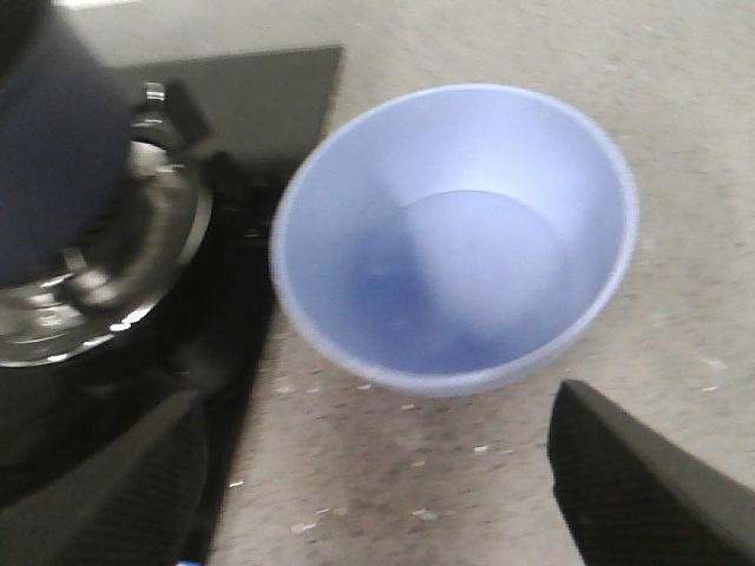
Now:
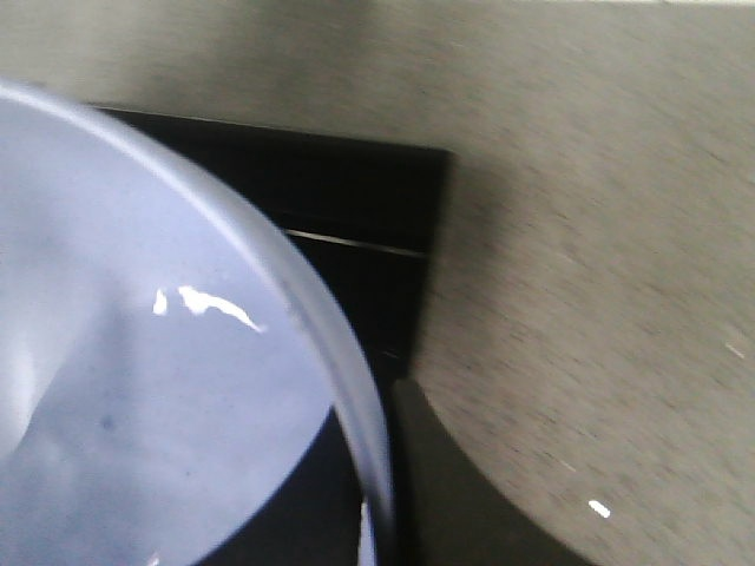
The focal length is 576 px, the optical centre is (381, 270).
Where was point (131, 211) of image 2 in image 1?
out of view
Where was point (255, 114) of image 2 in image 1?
[173, 54]
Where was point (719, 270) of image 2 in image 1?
[552, 79]
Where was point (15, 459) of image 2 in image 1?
out of view
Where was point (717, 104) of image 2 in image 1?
out of view
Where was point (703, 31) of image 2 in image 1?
out of view
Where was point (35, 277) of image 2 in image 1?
out of view
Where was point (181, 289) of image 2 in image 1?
out of view
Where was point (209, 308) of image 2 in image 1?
out of view
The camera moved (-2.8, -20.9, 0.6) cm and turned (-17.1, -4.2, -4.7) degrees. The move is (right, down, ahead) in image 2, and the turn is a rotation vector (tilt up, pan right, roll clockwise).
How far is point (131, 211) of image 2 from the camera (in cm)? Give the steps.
In image 1: out of view, so can't triangulate
Estimated depth ~ 14.8 cm
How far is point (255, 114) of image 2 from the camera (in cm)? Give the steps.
In image 1: (173, 54)
Lens distortion: small
Corrected for the turn = (173, 54) rotated by (17.1, 4.2, 4.7) degrees = (215, -184)
Disparity in y = -184 - 114 = -298 px
Pixels from centre = -184 - 270 = -454 px
Depth = (focal length * move down - pixels from centre * move ahead) / disparity = (576 * (-20.9) - (-454) * 0.6) / (-298) = (-12038.4 - (-272.4)) / (-298) = -11766 / (-298) = 39.5 cm
